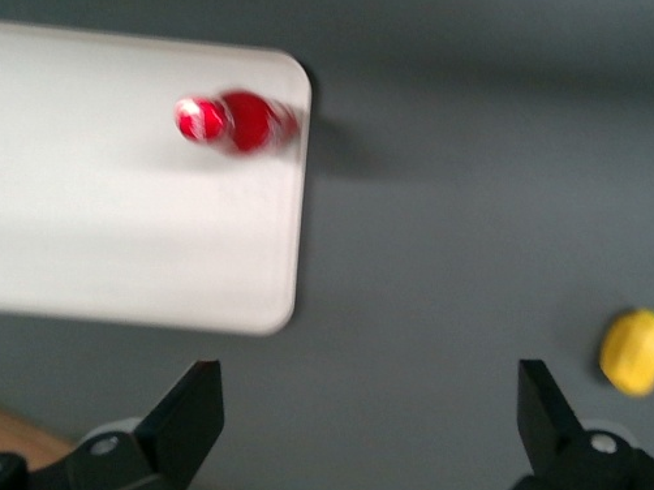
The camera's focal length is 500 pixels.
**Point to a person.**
can't see any person

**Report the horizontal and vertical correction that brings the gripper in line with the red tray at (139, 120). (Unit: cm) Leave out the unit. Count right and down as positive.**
not in frame

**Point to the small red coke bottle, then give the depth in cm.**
(232, 123), 33.5 cm

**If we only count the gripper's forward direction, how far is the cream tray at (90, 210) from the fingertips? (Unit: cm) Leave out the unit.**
33.1

